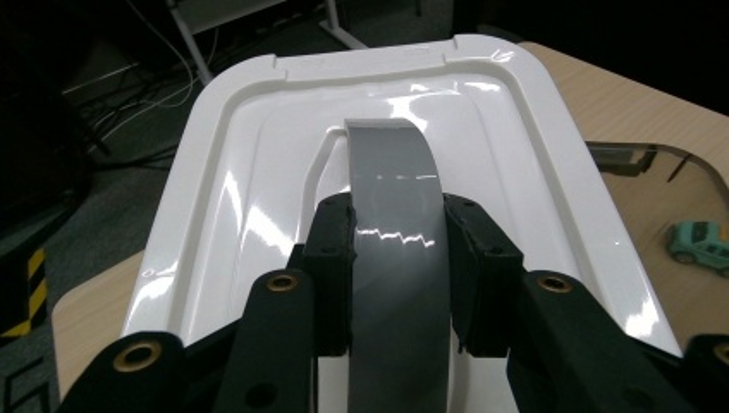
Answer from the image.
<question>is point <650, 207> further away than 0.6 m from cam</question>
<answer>no</answer>
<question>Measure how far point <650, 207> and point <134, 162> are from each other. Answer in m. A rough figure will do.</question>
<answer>1.8</answer>
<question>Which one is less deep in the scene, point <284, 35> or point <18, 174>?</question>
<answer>point <18, 174></answer>
